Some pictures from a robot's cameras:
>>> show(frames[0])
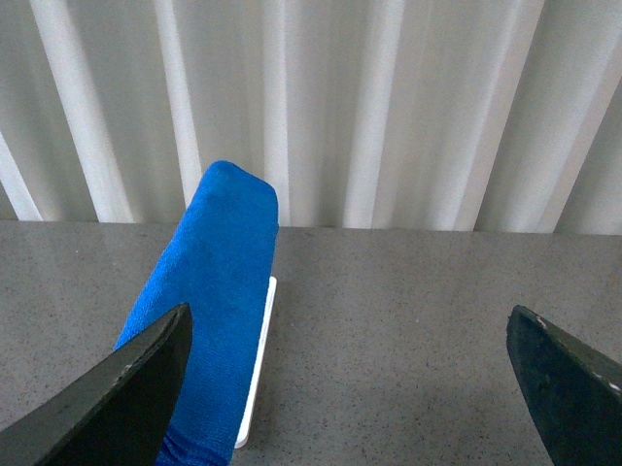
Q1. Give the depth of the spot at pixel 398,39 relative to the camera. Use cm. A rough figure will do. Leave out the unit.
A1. 53

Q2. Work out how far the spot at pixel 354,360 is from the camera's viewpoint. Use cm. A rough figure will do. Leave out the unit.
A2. 45

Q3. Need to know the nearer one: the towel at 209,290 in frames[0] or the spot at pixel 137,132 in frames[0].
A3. towel at 209,290 in frames[0]

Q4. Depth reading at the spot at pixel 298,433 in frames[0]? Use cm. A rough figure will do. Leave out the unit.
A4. 37

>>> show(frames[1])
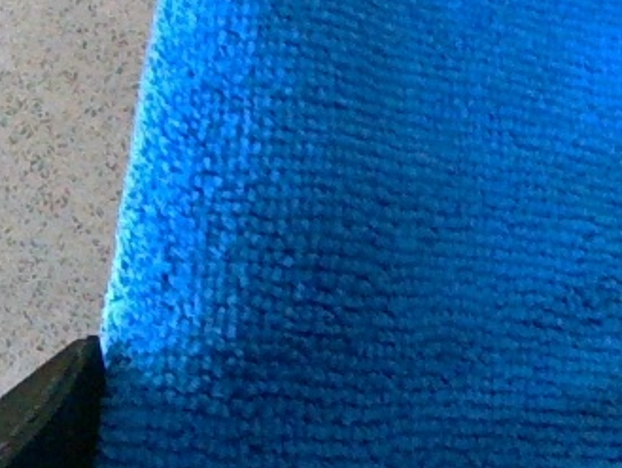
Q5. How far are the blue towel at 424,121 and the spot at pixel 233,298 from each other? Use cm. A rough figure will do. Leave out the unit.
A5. 4

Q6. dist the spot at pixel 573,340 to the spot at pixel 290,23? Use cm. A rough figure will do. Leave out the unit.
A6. 6

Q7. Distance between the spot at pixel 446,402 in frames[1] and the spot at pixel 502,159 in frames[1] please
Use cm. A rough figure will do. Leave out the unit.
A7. 4

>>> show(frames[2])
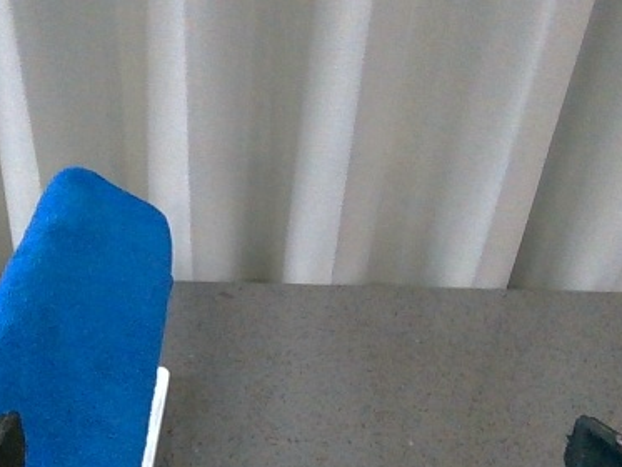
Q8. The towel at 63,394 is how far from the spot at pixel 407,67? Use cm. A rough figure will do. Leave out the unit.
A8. 47

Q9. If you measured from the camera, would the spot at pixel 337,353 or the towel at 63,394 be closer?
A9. towel at 63,394

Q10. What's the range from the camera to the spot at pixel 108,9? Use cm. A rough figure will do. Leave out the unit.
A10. 59

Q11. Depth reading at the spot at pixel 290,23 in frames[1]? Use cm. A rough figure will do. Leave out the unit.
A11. 10

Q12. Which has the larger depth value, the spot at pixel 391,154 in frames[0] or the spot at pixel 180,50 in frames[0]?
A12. spot at pixel 391,154 in frames[0]

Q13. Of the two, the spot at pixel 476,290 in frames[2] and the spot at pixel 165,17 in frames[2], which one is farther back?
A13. spot at pixel 476,290 in frames[2]

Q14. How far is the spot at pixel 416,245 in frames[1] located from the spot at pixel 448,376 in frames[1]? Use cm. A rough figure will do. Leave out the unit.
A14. 2

